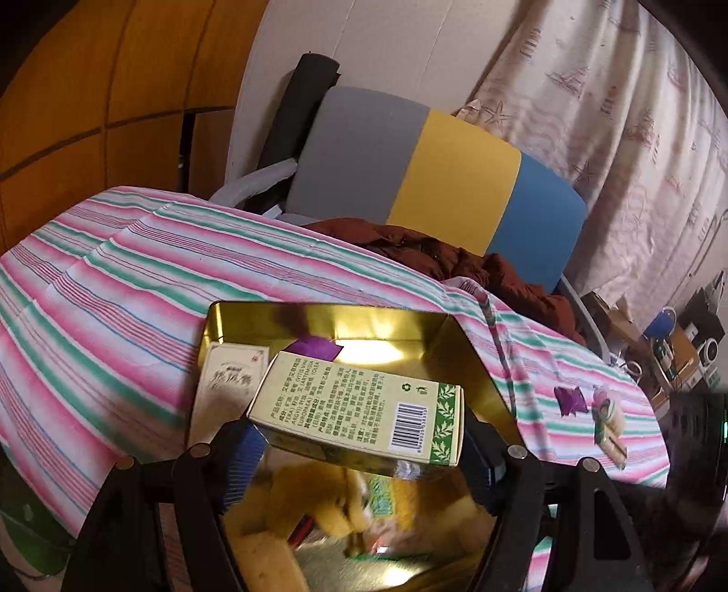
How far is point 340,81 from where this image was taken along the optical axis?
853 millimetres

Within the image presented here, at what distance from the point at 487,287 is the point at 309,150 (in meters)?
0.758

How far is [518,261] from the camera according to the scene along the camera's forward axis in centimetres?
92.7

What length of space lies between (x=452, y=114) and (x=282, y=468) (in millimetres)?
1255

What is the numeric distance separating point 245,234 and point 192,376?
0.280m

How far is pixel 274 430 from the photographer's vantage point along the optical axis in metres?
0.087

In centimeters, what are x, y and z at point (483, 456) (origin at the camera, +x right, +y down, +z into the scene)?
(3.7, 4.1, 7.0)

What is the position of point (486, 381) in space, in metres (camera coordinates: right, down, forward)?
(0.135, 0.066, 0.267)

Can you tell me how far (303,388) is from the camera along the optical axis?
0.096 m

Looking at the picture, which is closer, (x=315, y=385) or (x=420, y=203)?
(x=315, y=385)

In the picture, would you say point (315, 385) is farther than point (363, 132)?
No

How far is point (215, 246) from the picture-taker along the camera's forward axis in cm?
38.3

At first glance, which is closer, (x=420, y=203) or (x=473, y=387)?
(x=473, y=387)

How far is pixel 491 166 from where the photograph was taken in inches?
31.51

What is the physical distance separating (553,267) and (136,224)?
4.307 feet

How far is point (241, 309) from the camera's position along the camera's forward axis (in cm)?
25.2

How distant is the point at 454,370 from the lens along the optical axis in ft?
1.022

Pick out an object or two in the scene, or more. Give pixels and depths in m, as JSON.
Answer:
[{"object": "rust-red garment", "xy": [432, 251], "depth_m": 0.699}, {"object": "gold tin", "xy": [478, 364], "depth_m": 0.279}]
